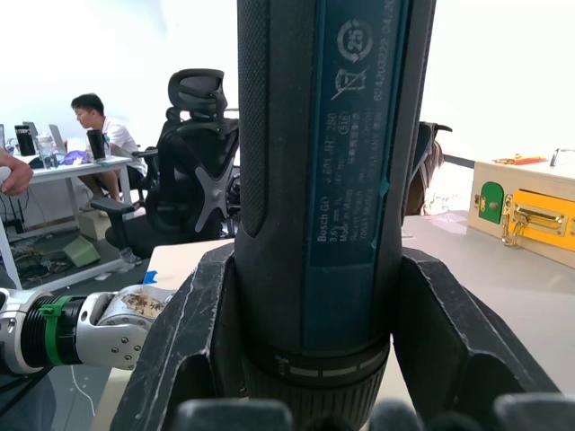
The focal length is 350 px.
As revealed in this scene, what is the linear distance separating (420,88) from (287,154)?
26 millimetres

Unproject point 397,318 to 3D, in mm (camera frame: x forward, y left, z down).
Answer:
(81, -25, 24)

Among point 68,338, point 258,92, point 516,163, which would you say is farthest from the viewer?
point 516,163

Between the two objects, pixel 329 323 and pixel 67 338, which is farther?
pixel 67 338

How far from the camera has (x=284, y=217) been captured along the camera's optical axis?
6.5 centimetres

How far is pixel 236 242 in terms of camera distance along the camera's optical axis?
0.252 feet

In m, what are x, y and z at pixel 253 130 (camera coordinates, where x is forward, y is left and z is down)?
(0.063, 0.007, -0.015)

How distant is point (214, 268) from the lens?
73 millimetres

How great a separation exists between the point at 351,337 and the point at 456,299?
22 mm

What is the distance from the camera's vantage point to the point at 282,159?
0.06 meters

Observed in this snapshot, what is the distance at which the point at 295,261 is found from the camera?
0.07m

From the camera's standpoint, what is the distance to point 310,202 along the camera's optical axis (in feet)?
0.20

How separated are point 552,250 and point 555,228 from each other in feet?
0.12

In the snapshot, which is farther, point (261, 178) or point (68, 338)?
point (68, 338)

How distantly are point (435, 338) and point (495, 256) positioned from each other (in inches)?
23.33

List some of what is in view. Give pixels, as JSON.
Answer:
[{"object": "person", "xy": [120, 136]}, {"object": "black office chair", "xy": [199, 171]}, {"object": "white desk", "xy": [63, 171]}]

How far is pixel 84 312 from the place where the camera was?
0.950ft

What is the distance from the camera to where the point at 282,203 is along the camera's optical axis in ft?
0.21
